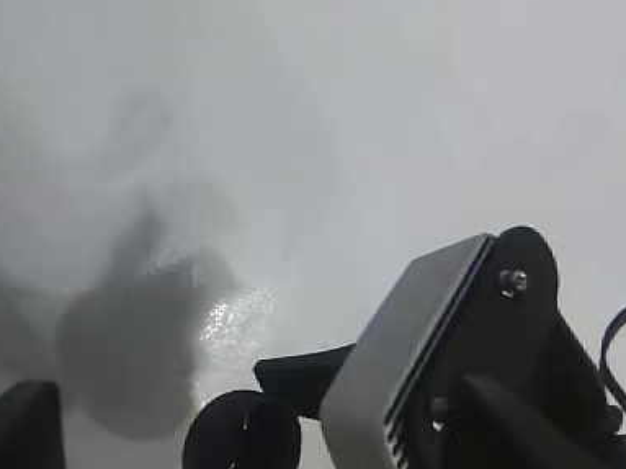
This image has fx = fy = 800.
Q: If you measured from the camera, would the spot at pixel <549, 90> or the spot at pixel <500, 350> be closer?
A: The spot at pixel <500, 350>
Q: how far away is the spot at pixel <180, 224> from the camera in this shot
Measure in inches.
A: Roughly 13.1 in
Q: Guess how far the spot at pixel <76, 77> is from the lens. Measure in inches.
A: Roughly 12.1 in
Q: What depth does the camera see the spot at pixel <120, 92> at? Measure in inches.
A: Roughly 12.5 in
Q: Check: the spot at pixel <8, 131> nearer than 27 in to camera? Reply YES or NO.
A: YES
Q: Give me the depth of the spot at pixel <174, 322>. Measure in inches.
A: Roughly 13.0 in
